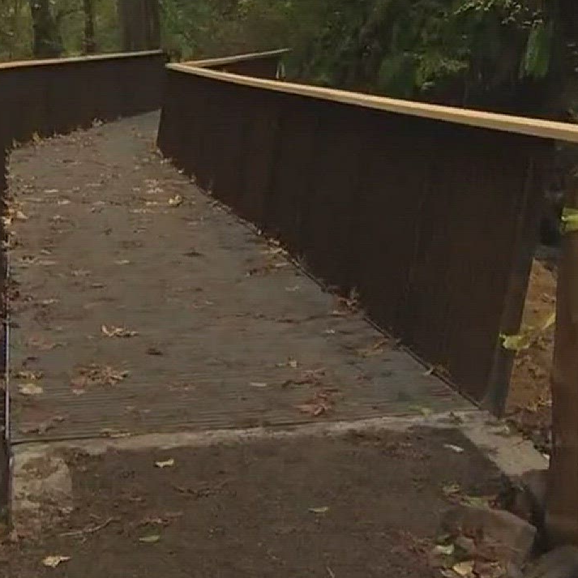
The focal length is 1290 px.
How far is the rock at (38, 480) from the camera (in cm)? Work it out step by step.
Edge pixels: (42, 450), (42, 509)
Physical size: about 22.7 cm
Size in the image = 509 - 450 = 59 px
Depth = focal length * physical size / size in the image = 1290 * 22.7 / 59 = 496.3 cm
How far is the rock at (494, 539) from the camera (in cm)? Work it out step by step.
Edge pixels: (441, 524), (535, 539)
Physical size: about 31.9 cm
Size in the image = sqrt((535 - 441)^2 + (539 - 524)^2) = 95 px
Depth = focal length * physical size / size in the image = 1290 * 31.9 / 95 = 433.2 cm
